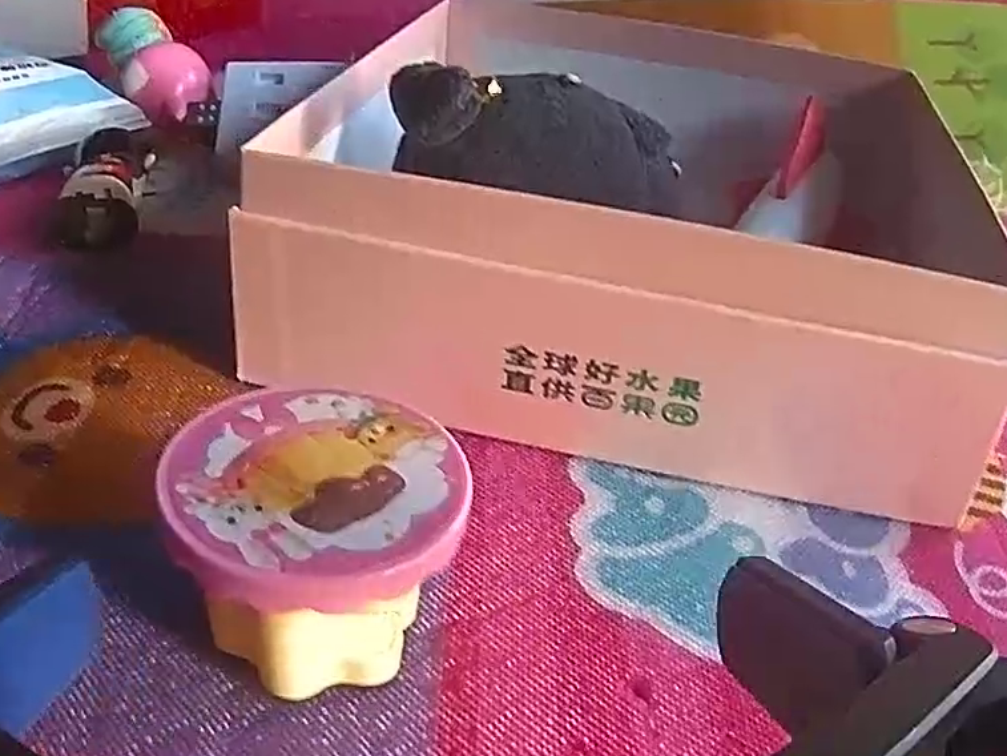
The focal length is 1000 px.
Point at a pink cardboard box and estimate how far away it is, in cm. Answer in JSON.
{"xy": [834, 376], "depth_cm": 21.5}
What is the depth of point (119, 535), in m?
0.218
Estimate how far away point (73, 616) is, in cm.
12.1
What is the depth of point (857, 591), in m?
0.208
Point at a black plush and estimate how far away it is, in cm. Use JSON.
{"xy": [554, 136], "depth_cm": 26.9}
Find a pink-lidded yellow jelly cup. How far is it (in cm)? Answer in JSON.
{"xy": [309, 514], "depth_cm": 16.5}
